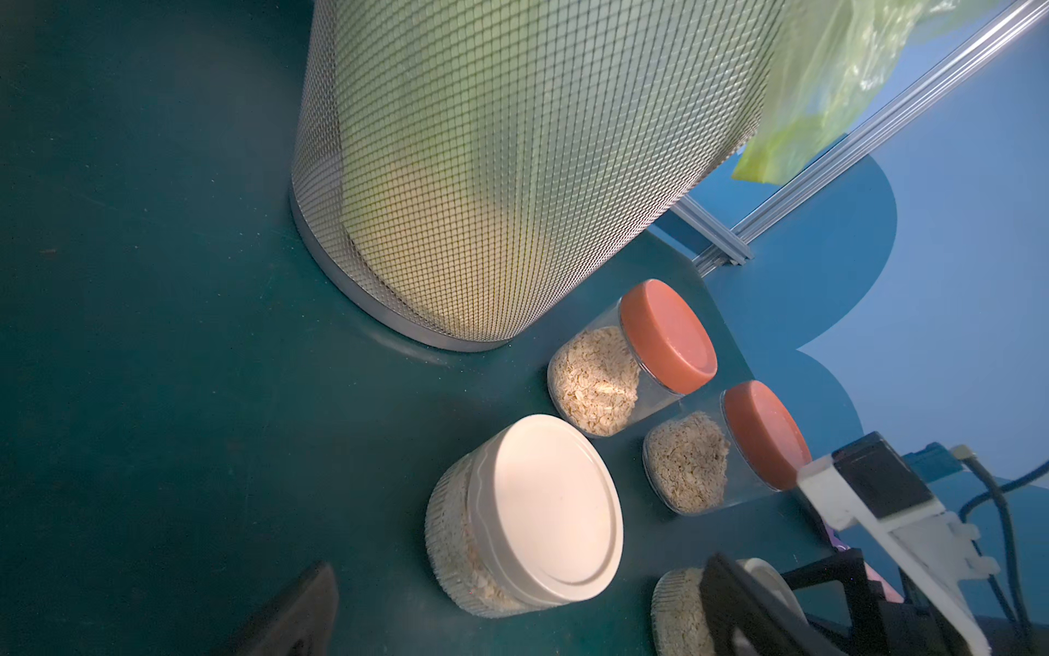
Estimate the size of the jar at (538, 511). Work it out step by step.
Actual size: about 9.7 cm
Edge pixels: (425, 537), (617, 494)
Size in pixels = sqrt((617 - 425)^2 + (537 - 494)^2) = 197 px
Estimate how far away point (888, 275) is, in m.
0.578
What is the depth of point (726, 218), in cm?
74.6
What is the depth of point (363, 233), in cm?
20.8
